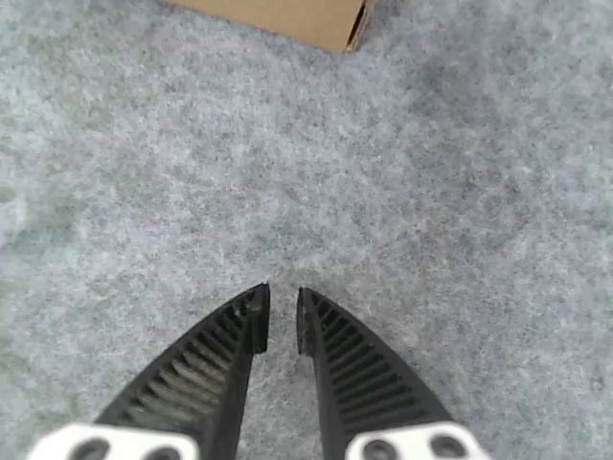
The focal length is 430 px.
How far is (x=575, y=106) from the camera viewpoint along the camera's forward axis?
0.15 m

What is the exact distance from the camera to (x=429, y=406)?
8.6 cm

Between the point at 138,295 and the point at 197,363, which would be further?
the point at 138,295

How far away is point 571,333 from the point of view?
0.481ft

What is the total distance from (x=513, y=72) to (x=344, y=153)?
6.7 centimetres

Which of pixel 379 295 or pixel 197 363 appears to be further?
pixel 379 295

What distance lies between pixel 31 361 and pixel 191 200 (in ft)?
0.22

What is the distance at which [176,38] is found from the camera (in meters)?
0.14

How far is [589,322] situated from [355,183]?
0.09m

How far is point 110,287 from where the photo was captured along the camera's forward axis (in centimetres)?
13.4

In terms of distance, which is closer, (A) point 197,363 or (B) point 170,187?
(A) point 197,363

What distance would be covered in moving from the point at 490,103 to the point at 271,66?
3.00 inches

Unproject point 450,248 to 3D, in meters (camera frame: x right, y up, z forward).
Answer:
(0.045, -0.006, 0.144)

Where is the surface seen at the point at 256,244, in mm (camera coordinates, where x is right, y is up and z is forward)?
(-19, -5, 139)

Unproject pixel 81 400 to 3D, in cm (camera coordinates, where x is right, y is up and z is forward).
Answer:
(-7.0, -5.1, 13.0)

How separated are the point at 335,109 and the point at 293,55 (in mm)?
23

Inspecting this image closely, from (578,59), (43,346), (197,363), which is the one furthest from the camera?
(578,59)

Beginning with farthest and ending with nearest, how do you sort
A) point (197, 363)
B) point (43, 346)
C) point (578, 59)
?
1. point (578, 59)
2. point (43, 346)
3. point (197, 363)

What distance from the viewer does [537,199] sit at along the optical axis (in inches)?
5.86

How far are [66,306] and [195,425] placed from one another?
77 mm

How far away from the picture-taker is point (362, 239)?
0.465 ft

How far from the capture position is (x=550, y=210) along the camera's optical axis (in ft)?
0.49

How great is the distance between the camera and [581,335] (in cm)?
14.7
